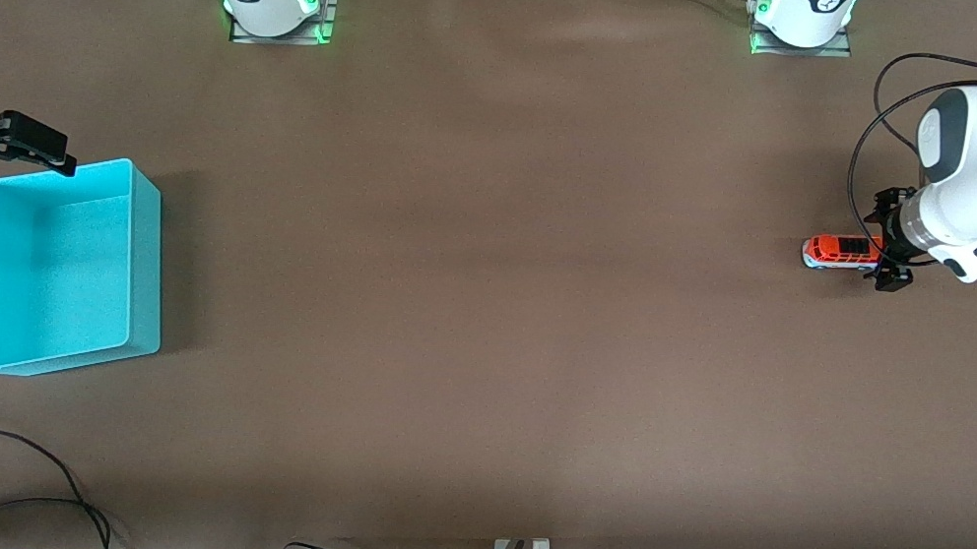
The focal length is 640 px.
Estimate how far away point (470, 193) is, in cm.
114.8
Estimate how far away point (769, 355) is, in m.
1.055
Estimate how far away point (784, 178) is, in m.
1.156
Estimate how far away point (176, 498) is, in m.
0.983
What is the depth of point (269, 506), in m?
0.982
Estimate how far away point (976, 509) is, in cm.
98.2
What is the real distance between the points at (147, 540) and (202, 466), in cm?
12.4
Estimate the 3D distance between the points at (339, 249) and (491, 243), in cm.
26.6
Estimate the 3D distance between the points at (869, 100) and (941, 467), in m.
0.656
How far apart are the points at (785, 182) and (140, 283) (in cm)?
111.1
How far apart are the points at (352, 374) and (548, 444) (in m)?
0.336
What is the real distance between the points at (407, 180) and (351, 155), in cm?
11.5
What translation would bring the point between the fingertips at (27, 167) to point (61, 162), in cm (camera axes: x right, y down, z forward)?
5.5, -0.1, -2.5
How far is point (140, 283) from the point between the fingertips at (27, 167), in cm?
40.3
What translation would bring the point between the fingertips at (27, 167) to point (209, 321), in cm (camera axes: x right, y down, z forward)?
-0.9, 19.7, 40.0
